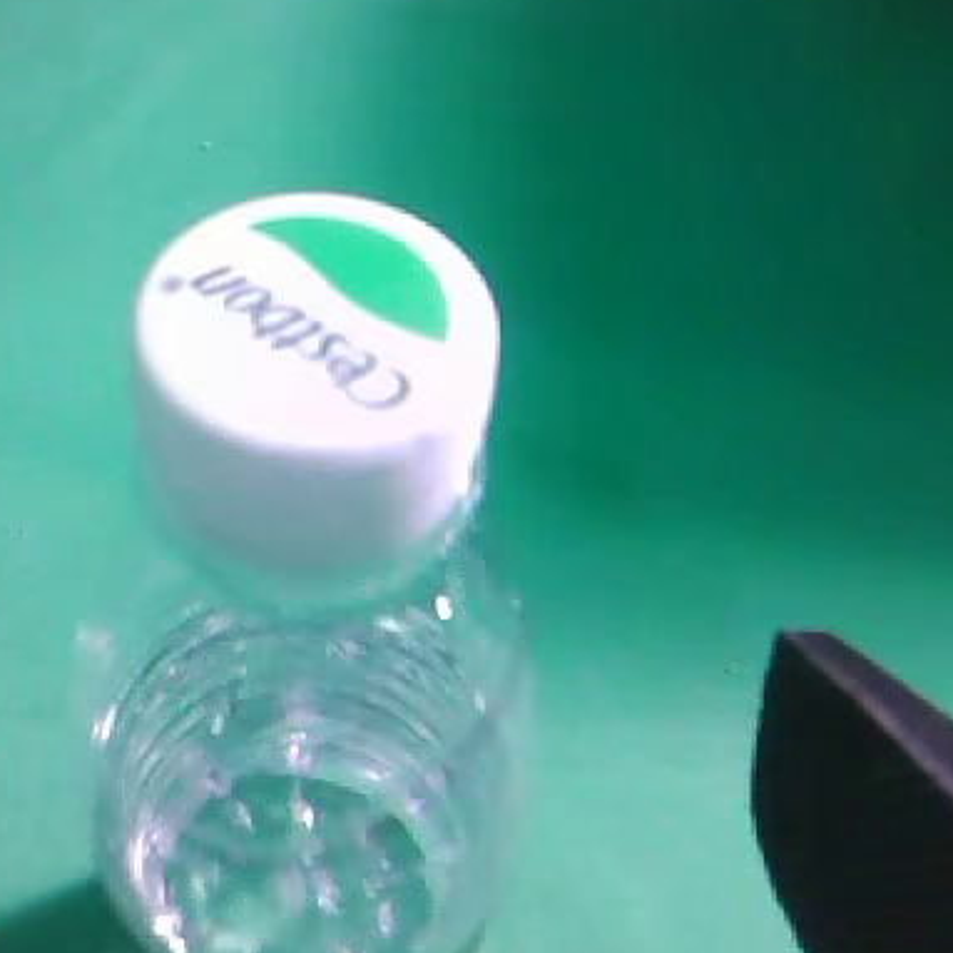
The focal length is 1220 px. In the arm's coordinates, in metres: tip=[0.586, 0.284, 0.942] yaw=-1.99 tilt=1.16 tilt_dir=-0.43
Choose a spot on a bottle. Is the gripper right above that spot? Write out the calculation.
Bottle: pixel (312, 720)
Spot straight below the gripper: (349, 722)
Gap right in the picture ≈ -0.004 m
Gap up in the picture ≈ 0.010 m
Picture right, in the arm's axes = (cos(yaw), sin(yaw)) = (cos(-1.99), sin(-1.99)) = (-0.407, -0.913)
Picture up, in the arm's axes = (-sin(yaw), cos(yaw)) = (0.913, -0.407)
Move = gap right × picture right + gap up × picture up = -0.004 × (-0.407, -0.913) + 0.010 × (0.913, -0.407) = (0.011, 0.000) m
Target = tip + move = (0.586, 0.284) + (0.011, 0.000) = (0.597, 0.284) m
Distance to move = √(0.011² + 0.000²) = 0.011 m
Lined up (within 0.02 m)? 0.011 < 0.02, so yes
